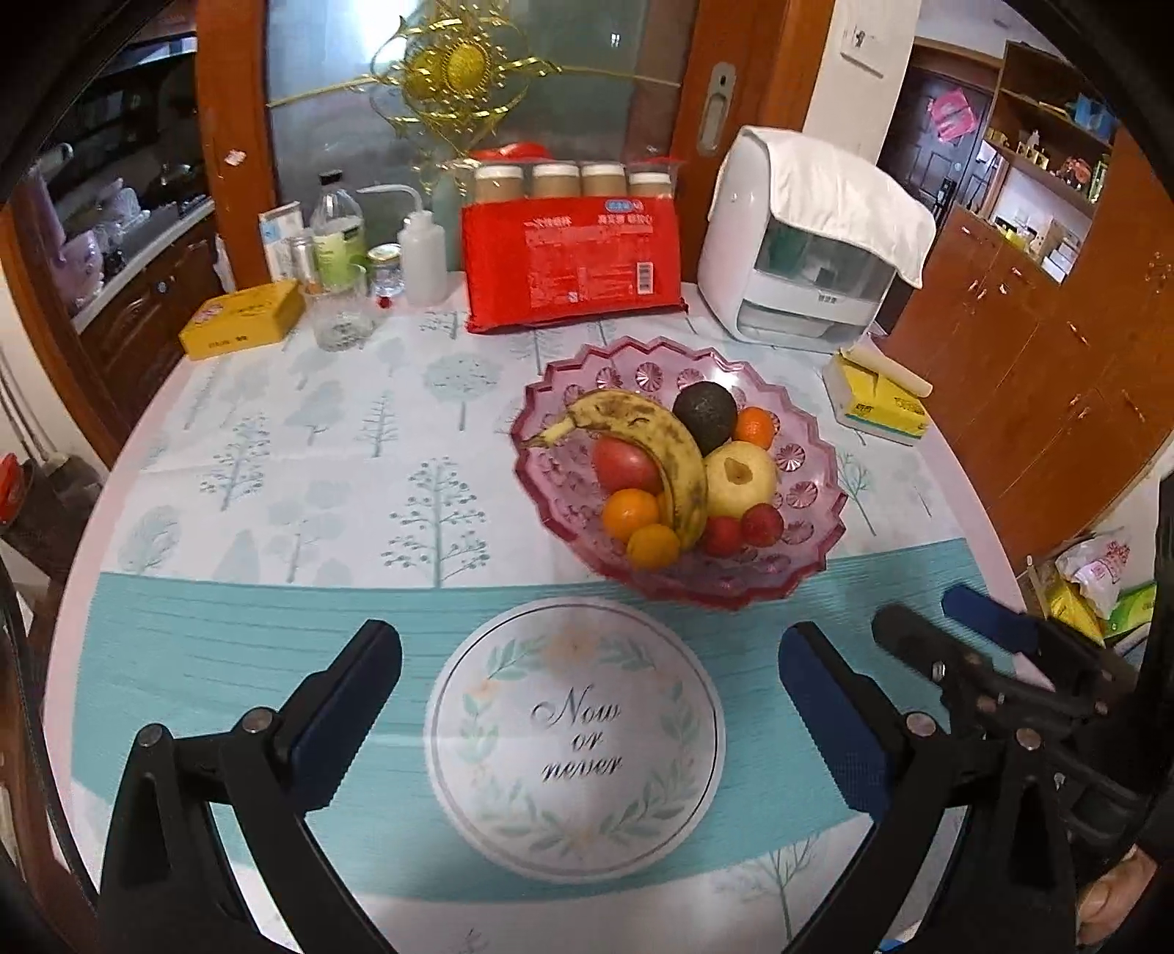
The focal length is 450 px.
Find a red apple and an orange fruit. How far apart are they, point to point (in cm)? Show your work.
Red apple: pixel (621, 465), depth: about 34.1 cm
Orange fruit: pixel (629, 508), depth: about 31.9 cm
Difference in the image plane: about 3.2 cm
Depth difference = 34.1 - 31.9 = 2.2 cm
Distance = sqrt(difference in the image plane^2 + depth difference^2) = sqrt(3.2^2 + 2.2^2) = 3.9 cm
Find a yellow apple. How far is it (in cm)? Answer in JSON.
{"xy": [739, 472], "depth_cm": 35.0}
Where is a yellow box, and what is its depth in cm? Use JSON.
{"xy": [254, 316], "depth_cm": 44.5}
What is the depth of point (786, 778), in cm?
25.8
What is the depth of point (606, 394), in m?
0.31
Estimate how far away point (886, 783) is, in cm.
5.5
